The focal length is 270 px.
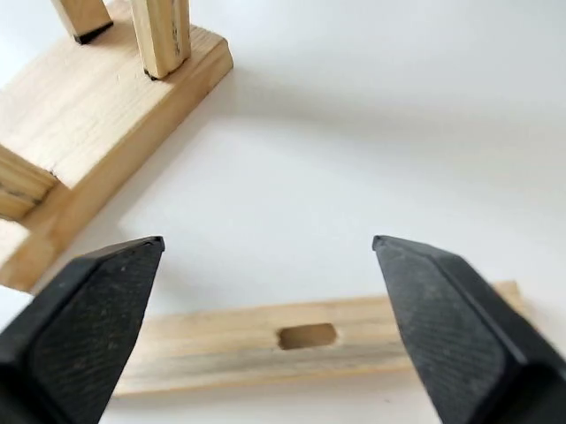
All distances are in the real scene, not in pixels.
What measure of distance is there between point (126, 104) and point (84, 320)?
0.593ft

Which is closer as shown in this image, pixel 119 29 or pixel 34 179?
pixel 34 179

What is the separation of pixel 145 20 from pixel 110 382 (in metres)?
0.191

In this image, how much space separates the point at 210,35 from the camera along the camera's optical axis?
21.2cm

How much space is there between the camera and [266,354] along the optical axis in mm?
128

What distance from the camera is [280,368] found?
0.411 ft

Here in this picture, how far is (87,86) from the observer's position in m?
0.201

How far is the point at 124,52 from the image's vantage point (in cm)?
21.1

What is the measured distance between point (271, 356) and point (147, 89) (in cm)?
19.7

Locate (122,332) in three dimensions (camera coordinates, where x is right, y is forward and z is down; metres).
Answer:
(-0.042, 0.073, 0.029)

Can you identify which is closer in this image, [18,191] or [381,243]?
[381,243]

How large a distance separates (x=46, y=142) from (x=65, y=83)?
58 millimetres

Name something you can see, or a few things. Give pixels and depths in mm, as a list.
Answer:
- loose leg (221, 349): 129 mm

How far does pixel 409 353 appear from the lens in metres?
0.078

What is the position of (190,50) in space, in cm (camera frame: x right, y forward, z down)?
(-6.6, 20.1, -13.2)

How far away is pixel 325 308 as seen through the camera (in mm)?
134

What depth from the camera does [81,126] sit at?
7.26 inches
